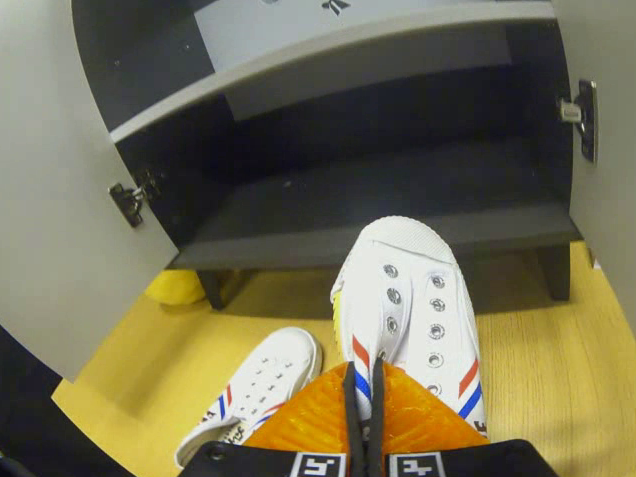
the spot at (238, 410) to the spot at (563, 164) depth separation:
2.0 inches
distance the spot at (532, 213) to the spot at (311, 58):
8.9 inches
the spot at (311, 58) depth:
7.1 inches
camera depth of the spot at (321, 259):
11.4 inches
depth of the spot at (532, 213):
9.1 inches
the spot at (385, 440) depth (from camera):
3.1 inches
d(the spot at (385, 440), the spot at (321, 259)):
8.5 inches
